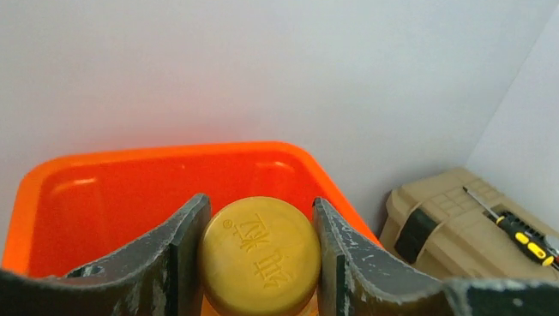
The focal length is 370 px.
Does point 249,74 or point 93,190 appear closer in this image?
point 93,190

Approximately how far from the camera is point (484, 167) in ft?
2.750

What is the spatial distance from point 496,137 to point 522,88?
0.377 ft

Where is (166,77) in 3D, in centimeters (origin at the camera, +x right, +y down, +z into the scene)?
(-12.4, -8.9, 40.7)

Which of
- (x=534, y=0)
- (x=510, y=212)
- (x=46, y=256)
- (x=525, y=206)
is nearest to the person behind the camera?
(x=46, y=256)

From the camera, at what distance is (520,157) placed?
76.8 cm

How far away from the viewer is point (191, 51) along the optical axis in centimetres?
40.4

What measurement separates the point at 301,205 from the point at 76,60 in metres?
0.280

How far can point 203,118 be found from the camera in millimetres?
459

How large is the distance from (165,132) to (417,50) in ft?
1.301

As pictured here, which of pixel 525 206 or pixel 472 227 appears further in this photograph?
pixel 525 206

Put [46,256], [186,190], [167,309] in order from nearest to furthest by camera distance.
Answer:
[167,309] < [46,256] < [186,190]

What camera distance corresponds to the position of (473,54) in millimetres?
646

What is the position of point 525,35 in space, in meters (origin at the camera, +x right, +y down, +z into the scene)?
(0.458, -0.229, 0.684)

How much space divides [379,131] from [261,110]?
0.249 meters

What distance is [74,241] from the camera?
1.273 feet

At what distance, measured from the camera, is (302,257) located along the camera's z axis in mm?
111

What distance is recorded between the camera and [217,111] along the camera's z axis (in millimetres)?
464

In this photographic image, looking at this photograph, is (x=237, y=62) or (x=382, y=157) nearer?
(x=237, y=62)

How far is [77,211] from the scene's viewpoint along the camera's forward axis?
0.380 metres

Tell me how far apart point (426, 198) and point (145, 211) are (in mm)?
518

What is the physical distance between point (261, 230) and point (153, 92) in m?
0.337

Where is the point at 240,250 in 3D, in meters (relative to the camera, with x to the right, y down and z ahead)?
(-0.012, 0.028, 0.111)
